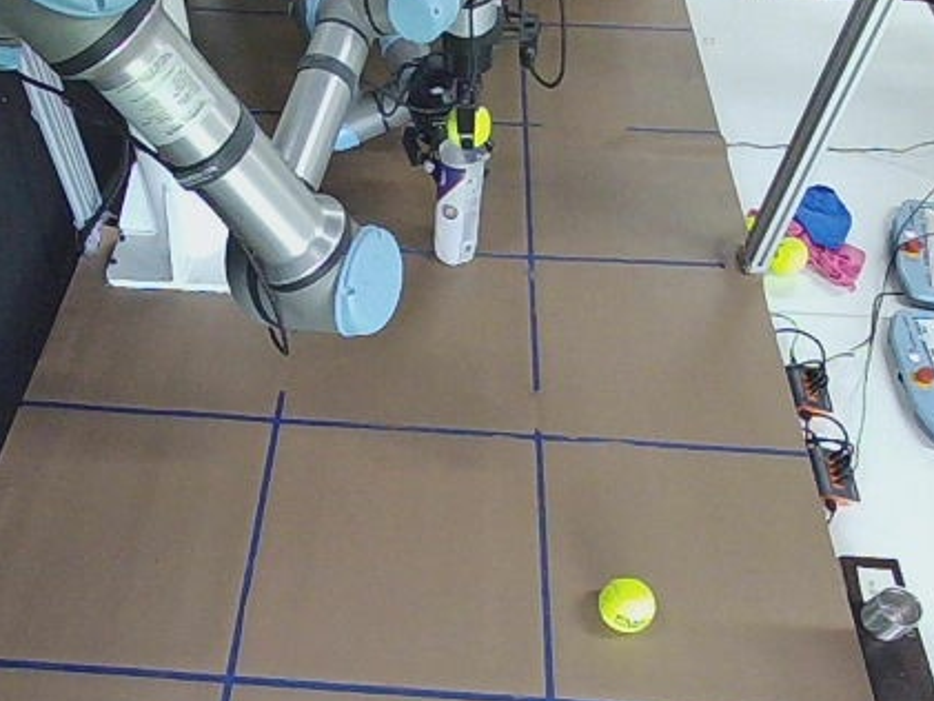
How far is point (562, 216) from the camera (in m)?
1.527
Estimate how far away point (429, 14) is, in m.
0.965
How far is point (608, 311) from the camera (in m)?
1.390
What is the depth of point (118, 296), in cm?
140.5
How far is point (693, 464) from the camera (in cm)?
120.8
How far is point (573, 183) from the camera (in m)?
1.583
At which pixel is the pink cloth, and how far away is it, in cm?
(844, 265), 157.3 cm
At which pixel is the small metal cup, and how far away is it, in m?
(888, 613), 1.079 m
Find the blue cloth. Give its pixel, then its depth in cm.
(821, 211), 167.1 cm
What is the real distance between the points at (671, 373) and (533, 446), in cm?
27.4
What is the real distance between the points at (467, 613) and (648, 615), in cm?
22.9
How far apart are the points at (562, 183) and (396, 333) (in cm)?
51.1
